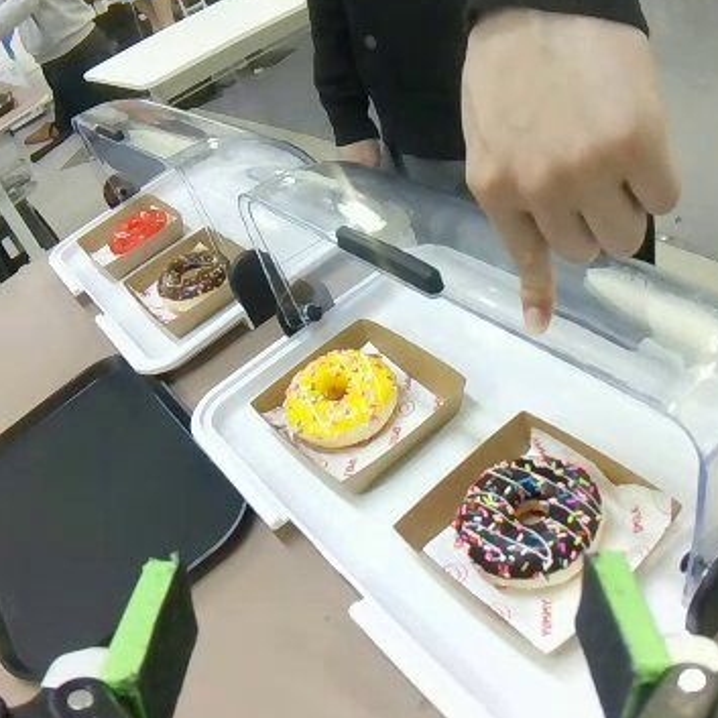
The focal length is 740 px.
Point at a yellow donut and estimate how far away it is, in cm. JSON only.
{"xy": [340, 401], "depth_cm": 56.9}
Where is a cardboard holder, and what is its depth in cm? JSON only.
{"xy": [411, 359], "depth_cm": 58.7}
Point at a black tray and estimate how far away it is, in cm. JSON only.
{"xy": [45, 548], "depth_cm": 65.5}
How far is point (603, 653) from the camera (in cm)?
11.3
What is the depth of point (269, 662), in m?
0.47
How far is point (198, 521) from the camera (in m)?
0.60
